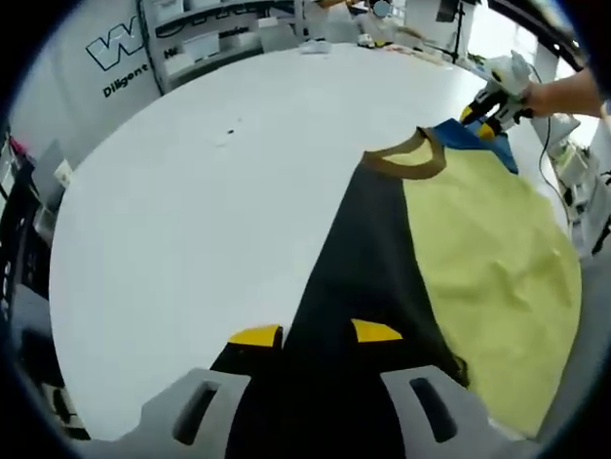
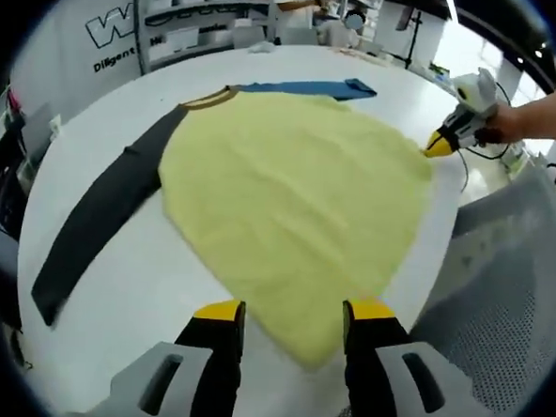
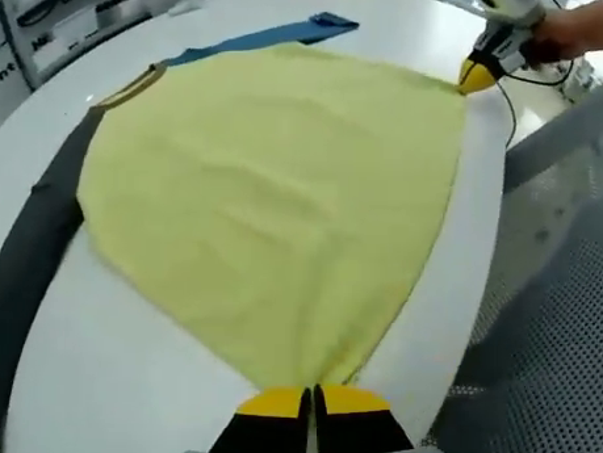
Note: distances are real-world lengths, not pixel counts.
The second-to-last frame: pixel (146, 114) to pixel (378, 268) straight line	49.4 cm
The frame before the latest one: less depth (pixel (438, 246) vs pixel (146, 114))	Pixel (438, 246)
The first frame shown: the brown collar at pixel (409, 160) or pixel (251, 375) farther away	The brown collar at pixel (409, 160)
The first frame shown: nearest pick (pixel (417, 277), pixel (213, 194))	Pixel (417, 277)
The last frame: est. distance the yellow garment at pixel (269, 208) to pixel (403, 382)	13.3 cm
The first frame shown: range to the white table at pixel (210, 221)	18.2 cm
